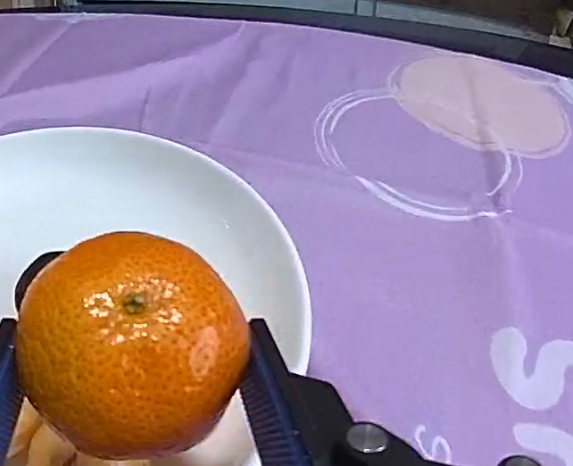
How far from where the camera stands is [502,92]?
0.451m

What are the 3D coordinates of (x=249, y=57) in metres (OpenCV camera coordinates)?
(-0.028, -0.152, 0.459)

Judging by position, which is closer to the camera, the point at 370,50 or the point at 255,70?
the point at 255,70

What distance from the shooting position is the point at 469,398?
242 mm

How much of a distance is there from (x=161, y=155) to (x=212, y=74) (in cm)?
16.3

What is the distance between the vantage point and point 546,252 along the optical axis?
1.035 feet

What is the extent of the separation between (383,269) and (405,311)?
0.096ft

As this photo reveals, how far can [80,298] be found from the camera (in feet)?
0.321

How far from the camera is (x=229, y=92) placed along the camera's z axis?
41.6 centimetres

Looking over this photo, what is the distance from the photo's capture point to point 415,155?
37.3 centimetres

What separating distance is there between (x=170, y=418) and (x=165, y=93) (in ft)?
1.157

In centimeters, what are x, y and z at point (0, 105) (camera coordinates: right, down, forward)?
(-21.2, -9.6, 36.1)

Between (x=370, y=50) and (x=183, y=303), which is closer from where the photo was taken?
(x=183, y=303)

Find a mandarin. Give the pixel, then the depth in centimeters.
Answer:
(131,345), 9.5 centimeters

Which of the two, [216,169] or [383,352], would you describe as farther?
[216,169]

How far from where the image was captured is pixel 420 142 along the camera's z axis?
15.13 inches

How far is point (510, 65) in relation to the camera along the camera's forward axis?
491mm

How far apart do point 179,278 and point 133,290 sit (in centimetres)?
1.0
